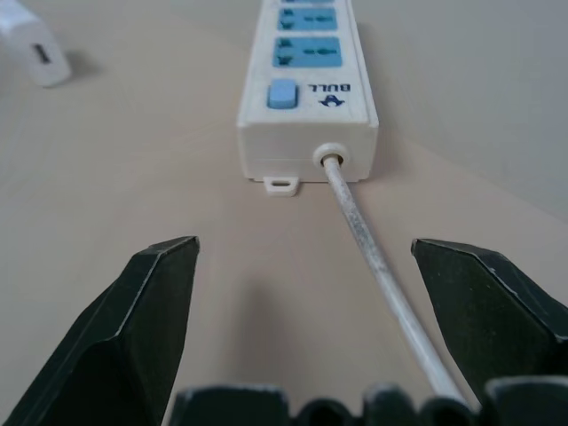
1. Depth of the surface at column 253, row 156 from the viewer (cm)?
Its depth is about 14.7 centimetres.
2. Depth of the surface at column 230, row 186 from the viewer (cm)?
Its depth is about 15.6 centimetres.
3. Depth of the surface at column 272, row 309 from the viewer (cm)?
Its depth is about 12.0 centimetres.
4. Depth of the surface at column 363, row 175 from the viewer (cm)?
Its depth is about 15.1 centimetres.
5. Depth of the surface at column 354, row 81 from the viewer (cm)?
Its depth is about 15.3 centimetres.
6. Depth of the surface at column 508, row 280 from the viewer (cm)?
Its depth is about 6.7 centimetres.
